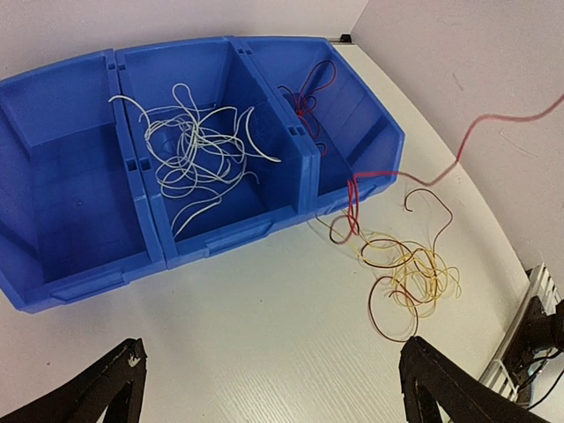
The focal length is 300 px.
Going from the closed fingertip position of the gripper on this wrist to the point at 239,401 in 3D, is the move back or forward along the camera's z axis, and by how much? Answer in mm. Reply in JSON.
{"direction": "forward", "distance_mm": 163}

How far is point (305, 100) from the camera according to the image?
0.477m

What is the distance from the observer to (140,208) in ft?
0.693

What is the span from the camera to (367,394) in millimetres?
291

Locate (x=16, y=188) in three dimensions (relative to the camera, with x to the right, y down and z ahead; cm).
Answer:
(-27.2, -2.0, 23.7)

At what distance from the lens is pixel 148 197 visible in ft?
0.702

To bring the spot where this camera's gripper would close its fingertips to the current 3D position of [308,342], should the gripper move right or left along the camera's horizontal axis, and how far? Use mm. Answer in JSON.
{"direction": "right", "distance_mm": 39}

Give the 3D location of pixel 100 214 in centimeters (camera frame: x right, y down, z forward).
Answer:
(-19.3, 0.9, 29.8)

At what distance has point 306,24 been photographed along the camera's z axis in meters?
0.599

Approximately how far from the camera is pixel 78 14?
0.315 metres

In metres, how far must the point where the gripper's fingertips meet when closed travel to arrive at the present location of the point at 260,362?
0.217

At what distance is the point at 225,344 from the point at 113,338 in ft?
0.376

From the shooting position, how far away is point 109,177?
0.320 metres

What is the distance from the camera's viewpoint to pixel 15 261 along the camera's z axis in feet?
0.643

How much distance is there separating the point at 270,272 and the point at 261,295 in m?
0.029

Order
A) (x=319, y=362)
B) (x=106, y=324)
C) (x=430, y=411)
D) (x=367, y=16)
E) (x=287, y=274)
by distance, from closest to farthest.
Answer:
(x=430, y=411) < (x=106, y=324) < (x=319, y=362) < (x=287, y=274) < (x=367, y=16)

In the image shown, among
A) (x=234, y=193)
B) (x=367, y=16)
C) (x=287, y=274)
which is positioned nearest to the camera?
(x=287, y=274)

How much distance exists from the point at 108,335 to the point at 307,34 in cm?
70.3

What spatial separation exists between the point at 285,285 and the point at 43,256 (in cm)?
27.6

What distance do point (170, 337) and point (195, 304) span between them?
0.142 ft

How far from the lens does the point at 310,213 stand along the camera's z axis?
0.324 m

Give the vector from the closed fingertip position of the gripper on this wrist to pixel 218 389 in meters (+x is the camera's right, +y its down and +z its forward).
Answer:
(-0.054, 0.128, 0.163)

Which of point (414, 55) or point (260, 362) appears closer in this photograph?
point (260, 362)

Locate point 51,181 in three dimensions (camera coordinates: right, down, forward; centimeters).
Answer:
(-26.9, -3.1, 29.5)

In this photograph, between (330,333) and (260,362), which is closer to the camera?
(260,362)

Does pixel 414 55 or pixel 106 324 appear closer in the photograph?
pixel 106 324

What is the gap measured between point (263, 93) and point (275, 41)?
12.5cm
